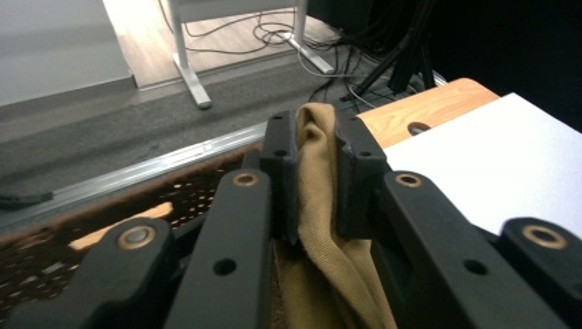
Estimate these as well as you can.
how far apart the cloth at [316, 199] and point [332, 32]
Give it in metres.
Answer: 2.330 metres.
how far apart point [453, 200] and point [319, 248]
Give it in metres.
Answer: 0.392 metres.
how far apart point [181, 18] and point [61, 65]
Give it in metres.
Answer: 0.574 metres.
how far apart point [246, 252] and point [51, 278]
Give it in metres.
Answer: 0.278 metres.
